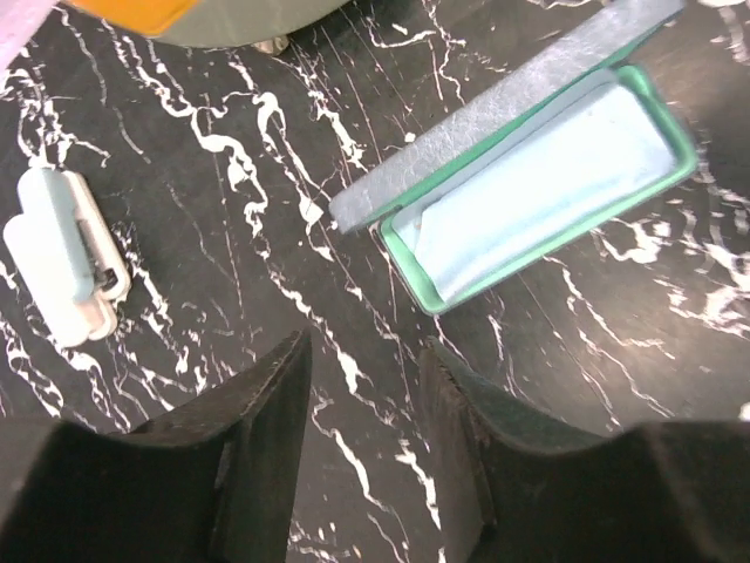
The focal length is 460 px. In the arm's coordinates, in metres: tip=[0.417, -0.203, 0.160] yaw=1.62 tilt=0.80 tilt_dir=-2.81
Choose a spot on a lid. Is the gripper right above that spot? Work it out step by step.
Lid: at (624, 24)
Going straight down, the gripper lands at: (426, 293)
Offset right in the image ≈ 0.084 m
Offset up in the image ≈ 0.114 m
Image right, in the arm's axes = (cos(yaw), sin(yaw)) = (cos(1.62), sin(1.62)) = (-0.049, 0.999)
Image up, in the arm's axes = (-sin(yaw), cos(yaw)) = (-0.999, -0.049)
Move = offset right × image right + offset up × image up = 0.084 × (-0.049, 0.999) + 0.114 × (-0.999, -0.049) = (-0.118, 0.078) m
New position = tip + move = (0.417, -0.203) + (-0.118, 0.078) = (0.299, -0.125) m
Length of the move = √((-0.118)² + 0.078²) = 0.141 m
Lined up (within 0.02 m)? 0.141 ≥ 0.02, so no
